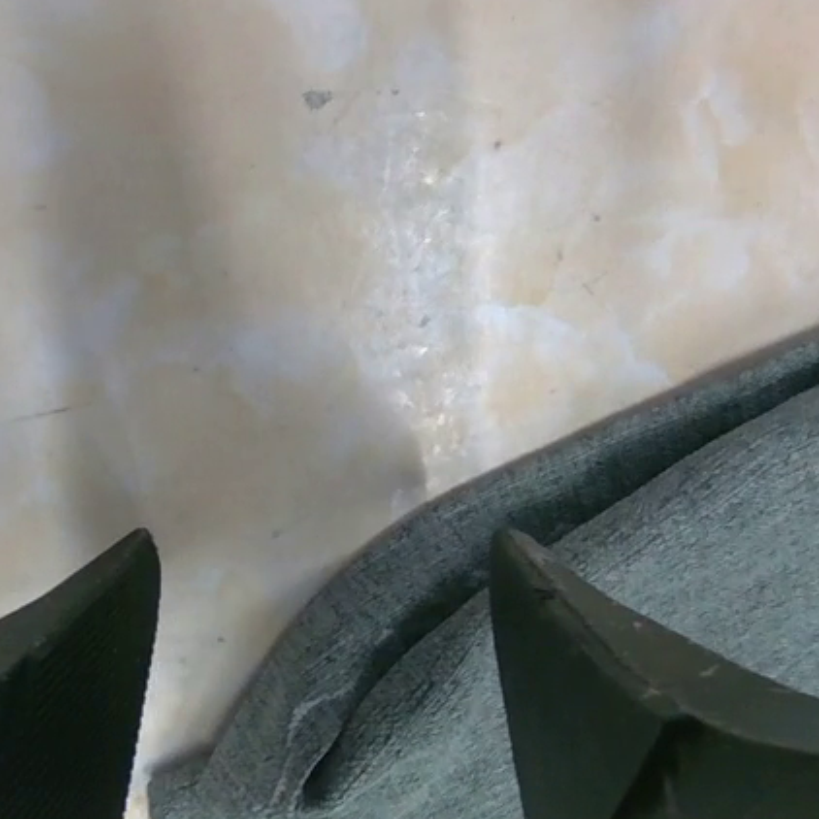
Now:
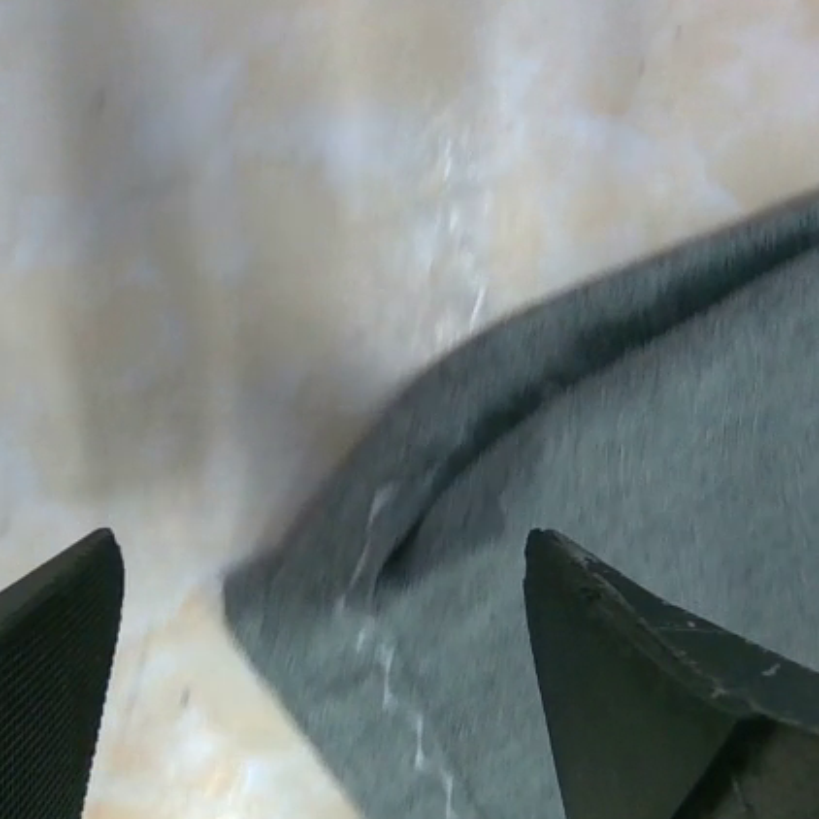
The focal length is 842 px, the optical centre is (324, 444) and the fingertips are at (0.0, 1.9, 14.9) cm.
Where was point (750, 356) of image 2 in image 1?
[681, 538]
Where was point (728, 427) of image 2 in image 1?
[664, 599]
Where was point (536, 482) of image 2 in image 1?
[462, 681]
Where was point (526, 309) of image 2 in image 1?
[448, 492]
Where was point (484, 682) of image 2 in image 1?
out of view
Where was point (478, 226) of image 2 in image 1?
[397, 420]
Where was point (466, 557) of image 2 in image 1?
[394, 762]
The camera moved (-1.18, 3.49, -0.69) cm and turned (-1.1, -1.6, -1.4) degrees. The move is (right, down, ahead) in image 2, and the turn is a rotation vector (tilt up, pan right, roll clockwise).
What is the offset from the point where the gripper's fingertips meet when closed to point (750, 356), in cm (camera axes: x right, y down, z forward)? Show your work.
Match in image 1: (681, 538)
Lens distortion: small
Without the rotation = (681, 538) rotated by (1.1, 1.6, 1.4) degrees = (706, 532)
Shift in y = 532 - 356 = 176 px
Pixels from centre = 532 - 444 = 88 px
Depth = (focal length × move down - pixels from centre × move ahead) / shift = (842 × 3.49 - 88 × (-0.69)) / 176 = (2938.58 - (-60.72)) / 176 = 2999.3 / 176 = 17.0 cm
Right of the camera = (x - centre x) × depth / focal length = (750 - 324) × 17.0 / 842 = 8.6 cm
Down from the camera = (y - centre y) × depth / focal length = (356 - 444) × 17.0 / 842 = -1.8 cm
Offset = (right, down, depth) - fingertips = (8.6, -1.8, 17.0) - (0.0, 1.9, 14.9) = (8.6, -3.7, 2.1) cm
If I closed now, would that point be between the fingertips? no
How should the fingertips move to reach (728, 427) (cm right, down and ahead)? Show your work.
Match in image 1: (664, 599)
Lens distortion: small
Without the rotation = (664, 599) rotated by (1.1, 1.6, 1.4) degrees = (687, 593)
Shift in y = 593 - 427 = 166 px
Pixels from centre = 593 - 444 = 149 px
Depth = (focal length × move down - pixels from centre × move ahead) / shift = (842 × 3.49 - 149 × (-0.69)) / 166 = (2938.58 - (-102.81)) / 166 = 3041.39 / 166 = 18.3 cm
Right of the camera = (x - centre x) × depth / focal length = (728 - 324) × 18.3 / 842 = 8.8 cm
Down from the camera = (y - centre y) × depth / focal length = (427 - 444) × 18.3 / 842 = -0.4 cm
Offset = (right, down, depth) - fingertips = (8.8, -0.4, 18.3) - (0.0, 1.9, 14.9) = (8.8, -2.3, 3.4) cm
If I closed now, would that point be between the fingertips? no
